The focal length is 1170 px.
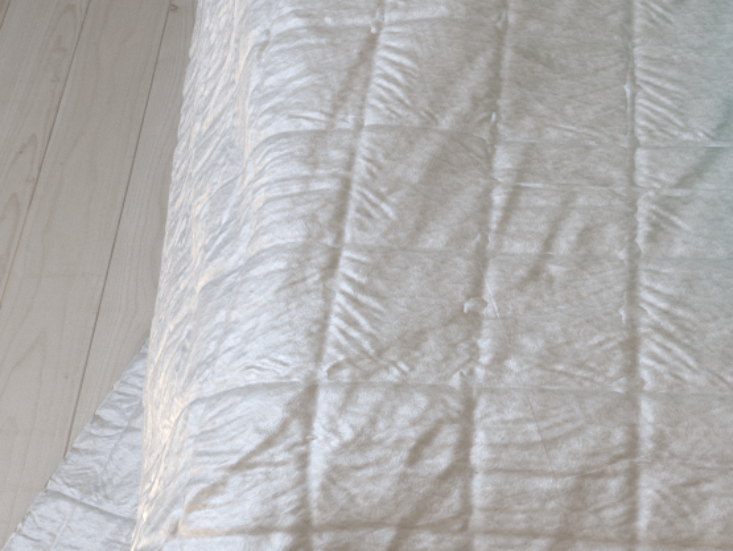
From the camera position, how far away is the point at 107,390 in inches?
47.8

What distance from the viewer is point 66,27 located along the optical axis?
1.52 metres

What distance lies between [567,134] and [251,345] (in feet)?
0.72

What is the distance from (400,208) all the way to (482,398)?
13 centimetres

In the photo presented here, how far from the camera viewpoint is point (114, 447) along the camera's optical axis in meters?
1.16

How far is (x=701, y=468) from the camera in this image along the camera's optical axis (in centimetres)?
57

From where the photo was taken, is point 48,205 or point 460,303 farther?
point 48,205

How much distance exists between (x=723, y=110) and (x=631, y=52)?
73 mm

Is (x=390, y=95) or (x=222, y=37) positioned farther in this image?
(x=222, y=37)

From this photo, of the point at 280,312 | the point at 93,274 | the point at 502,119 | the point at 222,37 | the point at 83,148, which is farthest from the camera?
the point at 83,148

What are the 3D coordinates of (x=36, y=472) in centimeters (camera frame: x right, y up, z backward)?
(-32, -19, -118)

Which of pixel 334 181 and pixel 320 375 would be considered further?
pixel 334 181

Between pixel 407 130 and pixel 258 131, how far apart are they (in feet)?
0.33

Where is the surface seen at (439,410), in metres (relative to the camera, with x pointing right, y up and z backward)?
(0.04, -0.07, -0.59)

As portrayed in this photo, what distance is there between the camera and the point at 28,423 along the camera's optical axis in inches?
47.5

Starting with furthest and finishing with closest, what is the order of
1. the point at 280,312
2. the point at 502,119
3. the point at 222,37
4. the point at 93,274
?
the point at 93,274, the point at 222,37, the point at 502,119, the point at 280,312

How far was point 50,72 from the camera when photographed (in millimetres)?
1479

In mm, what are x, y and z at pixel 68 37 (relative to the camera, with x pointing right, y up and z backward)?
(-386, 308, -1509)

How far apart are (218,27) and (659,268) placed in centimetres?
44

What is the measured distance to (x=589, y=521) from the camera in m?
0.58

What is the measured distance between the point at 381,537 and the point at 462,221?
0.18m

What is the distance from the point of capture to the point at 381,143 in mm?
676

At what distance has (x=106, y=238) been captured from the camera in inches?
52.0
